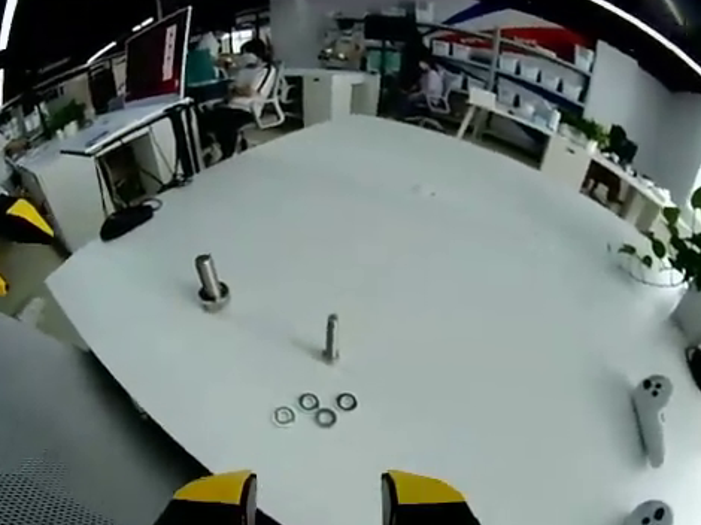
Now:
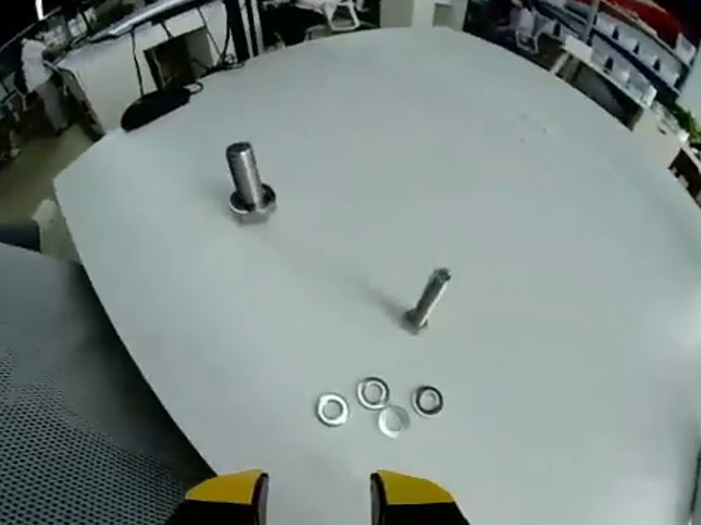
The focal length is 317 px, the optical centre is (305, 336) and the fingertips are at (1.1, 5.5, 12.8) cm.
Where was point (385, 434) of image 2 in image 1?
[320, 427]
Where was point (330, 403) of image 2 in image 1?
[281, 413]
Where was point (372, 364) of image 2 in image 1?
[305, 386]
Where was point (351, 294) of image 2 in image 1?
[287, 345]
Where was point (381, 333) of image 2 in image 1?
[308, 367]
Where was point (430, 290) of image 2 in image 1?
[329, 330]
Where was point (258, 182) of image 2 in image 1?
[216, 281]
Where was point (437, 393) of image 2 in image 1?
[351, 396]
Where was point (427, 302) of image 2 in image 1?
[330, 339]
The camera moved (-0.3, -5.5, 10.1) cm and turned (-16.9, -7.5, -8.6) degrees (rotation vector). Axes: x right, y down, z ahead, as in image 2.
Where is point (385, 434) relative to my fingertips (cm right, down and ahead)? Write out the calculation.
Match in image 1: (320, 427)
Lens distortion: small
Corrected for the turn = (320, 427) rotated by (16.9, 7.5, 8.6) degrees = (354, 336)
Disparity in y = 336 − 434 = -98 px
Pixels from centre = 336 − 336 = 0 px
Depth = (focal length × move down − pixels from centre × move ahead) ÷ disparity = (317 × (-5.5) − 0 × 10.1) ÷ (-98) = (-1743.5 − 0) ÷ (-98) = -1743.5 ÷ (-98) = 17.8 cm
Right of the camera ≈ 4.7 cm
Down from the camera ≈ 5.8 cm
From the fingertips = (right, down, depth) − fingertips = (4.7, 5.8, 17.8) − (1.1, 5.5, 12.8) = (3.6, 0.3, 5.0) cm
Between the fingers? no
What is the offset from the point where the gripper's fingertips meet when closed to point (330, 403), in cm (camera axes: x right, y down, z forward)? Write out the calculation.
Match in image 1: (281, 413)
Lens distortion: small
Corrected for the turn = (281, 413) rotated by (16.9, 7.5, 8.6) degrees = (319, 317)
Disparity in y = 317 − 403 = -86 px
Pixels from centre = 317 − 336 = -19 px
Depth = (focal length × move down − pixels from centre × move ahead) ÷ disparity = (317 × (-5.5) − (-19) × 10.1) ÷ (-86) = (-1743.5 − (-191.9)) ÷ (-86) = -1551.6 ÷ (-86) = 18.0 cm
Right of the camera = (x − centre x) × depth ÷ focal length = (330 − 305) × 18.0 ÷ 317 = 1.4 cm
Down from the camera = (y − centre y) × depth ÷ focal length = (403 − 336) × 18.0 ÷ 317 = 3.8 cm
From the fingertips = (right, down, depth) − fingertips = (1.4, 3.8, 18.0) − (1.1, 5.5, 12.8) = (0.3, -1.7, 5.2) cm
Between the fingers? no
